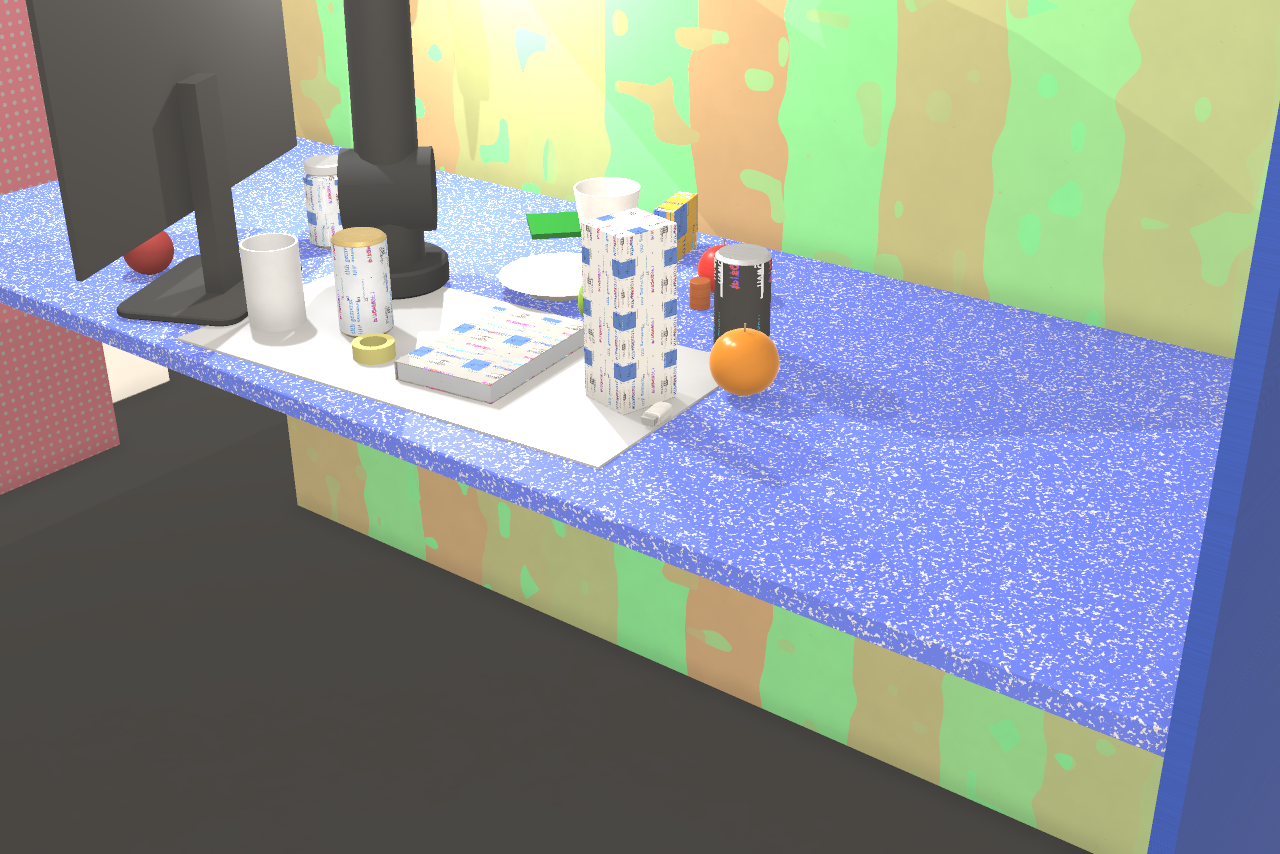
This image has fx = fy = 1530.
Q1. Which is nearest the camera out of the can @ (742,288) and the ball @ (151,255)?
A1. Between the can @ (742,288) and the ball @ (151,255), the lens is nearest to the can.

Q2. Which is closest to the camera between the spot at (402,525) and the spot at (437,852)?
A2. Of the spot at (402,525) and the spot at (437,852), the lower depth value goes to the spot at (437,852).

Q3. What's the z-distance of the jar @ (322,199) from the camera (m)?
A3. The distance between the lens and the jar @ (322,199) is 2.11 metres.

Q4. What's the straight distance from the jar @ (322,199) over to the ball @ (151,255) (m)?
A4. The distance separating the jar @ (322,199) and the ball @ (151,255) is roughly 0.24 metres.

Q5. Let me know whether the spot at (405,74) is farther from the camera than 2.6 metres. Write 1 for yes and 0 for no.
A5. 0

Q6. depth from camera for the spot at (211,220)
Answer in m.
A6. As far as I can tell, the spot at (211,220) is 1.92 metres from the camera.

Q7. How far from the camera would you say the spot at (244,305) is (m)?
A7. The spot at (244,305) lies at roughly 1.92 metres from the camera.

